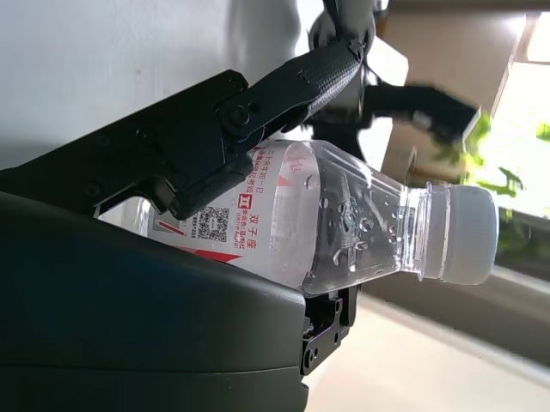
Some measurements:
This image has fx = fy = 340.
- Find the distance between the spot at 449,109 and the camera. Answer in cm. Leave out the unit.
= 26
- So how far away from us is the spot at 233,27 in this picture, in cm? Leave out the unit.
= 22
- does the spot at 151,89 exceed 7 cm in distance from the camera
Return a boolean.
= true
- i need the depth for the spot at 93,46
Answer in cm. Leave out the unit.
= 15
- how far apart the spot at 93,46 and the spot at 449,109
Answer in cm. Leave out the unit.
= 24
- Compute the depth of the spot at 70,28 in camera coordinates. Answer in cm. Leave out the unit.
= 14
